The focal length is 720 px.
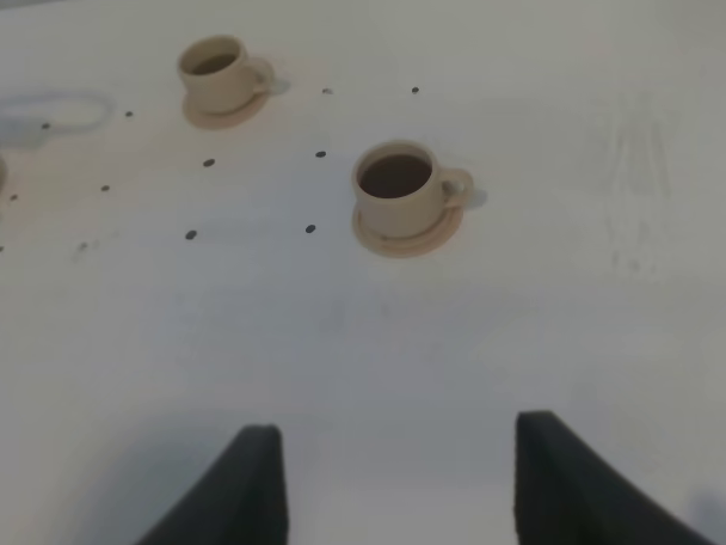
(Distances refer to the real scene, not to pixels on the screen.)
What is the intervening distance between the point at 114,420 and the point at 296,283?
14.0 centimetres

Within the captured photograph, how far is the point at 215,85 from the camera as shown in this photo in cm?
58.6

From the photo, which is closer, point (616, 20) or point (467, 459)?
point (467, 459)

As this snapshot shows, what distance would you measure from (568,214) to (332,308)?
0.163 metres

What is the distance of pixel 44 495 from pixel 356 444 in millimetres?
305

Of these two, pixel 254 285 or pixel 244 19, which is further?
pixel 244 19

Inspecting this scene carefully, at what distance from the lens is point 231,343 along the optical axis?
458mm

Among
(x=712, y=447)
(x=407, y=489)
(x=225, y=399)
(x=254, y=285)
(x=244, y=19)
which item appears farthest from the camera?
(x=244, y=19)

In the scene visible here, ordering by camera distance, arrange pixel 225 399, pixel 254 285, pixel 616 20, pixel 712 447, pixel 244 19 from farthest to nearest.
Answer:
pixel 244 19, pixel 616 20, pixel 254 285, pixel 225 399, pixel 712 447

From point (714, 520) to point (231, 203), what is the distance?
47.5 centimetres

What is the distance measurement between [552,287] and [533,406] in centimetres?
8.0

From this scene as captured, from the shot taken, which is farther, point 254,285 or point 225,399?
point 254,285

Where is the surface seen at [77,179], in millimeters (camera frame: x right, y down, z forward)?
(-240, -78, 609)

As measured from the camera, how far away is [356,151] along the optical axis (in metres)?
0.550

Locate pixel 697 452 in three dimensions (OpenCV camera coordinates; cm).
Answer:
(4.8, 2.6, 10.4)

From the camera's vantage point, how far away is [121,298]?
50.7 centimetres

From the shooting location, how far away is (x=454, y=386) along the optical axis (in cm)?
40.0

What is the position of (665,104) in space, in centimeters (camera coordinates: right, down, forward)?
(21.0, -11.7, 50.4)

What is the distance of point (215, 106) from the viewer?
604mm

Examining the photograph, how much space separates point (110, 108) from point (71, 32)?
0.178 meters

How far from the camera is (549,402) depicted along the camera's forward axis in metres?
0.381

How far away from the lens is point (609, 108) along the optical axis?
20.26 inches

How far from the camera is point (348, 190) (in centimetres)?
52.4
